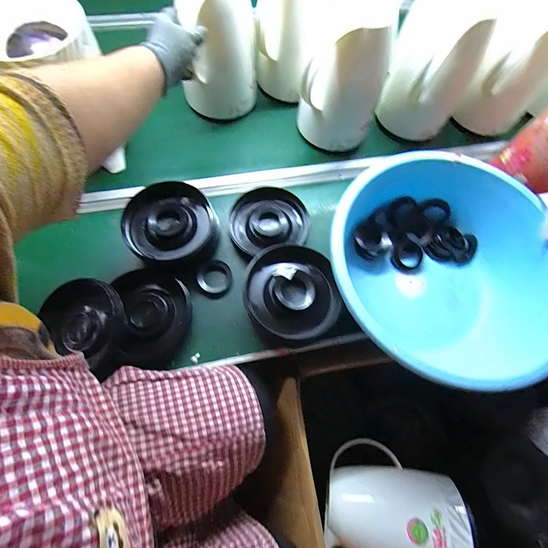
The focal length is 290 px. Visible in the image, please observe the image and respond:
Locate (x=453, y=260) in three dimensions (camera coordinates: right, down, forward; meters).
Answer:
(0.355, -0.027, 0.566)

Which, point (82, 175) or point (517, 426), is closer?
point (82, 175)

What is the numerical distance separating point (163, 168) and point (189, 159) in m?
0.061

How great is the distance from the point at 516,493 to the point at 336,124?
0.783m

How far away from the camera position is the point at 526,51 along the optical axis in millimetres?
526

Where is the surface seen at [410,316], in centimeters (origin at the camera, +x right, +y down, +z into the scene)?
(25.8, 8.0, 54.3)

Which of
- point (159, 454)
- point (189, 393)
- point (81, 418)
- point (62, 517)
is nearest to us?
point (62, 517)

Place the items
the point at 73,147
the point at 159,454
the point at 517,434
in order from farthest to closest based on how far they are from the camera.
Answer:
1. the point at 517,434
2. the point at 159,454
3. the point at 73,147

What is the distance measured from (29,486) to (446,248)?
0.656 meters

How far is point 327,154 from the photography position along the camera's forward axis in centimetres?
64.0

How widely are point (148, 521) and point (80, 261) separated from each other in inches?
16.81

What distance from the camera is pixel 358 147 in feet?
2.129

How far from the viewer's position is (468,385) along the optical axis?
1.186 ft

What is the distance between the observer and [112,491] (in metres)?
0.248

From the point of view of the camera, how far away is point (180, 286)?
1.650 ft

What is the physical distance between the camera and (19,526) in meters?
0.158

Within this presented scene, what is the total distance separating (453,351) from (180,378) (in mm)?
463

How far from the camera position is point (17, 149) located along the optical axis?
246 millimetres

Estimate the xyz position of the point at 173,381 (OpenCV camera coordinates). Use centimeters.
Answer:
(-14.7, 15.7, 42.0)

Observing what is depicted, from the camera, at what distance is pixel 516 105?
640 mm

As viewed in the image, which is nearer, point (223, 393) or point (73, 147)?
point (73, 147)

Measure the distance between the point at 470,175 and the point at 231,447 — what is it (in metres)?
0.580
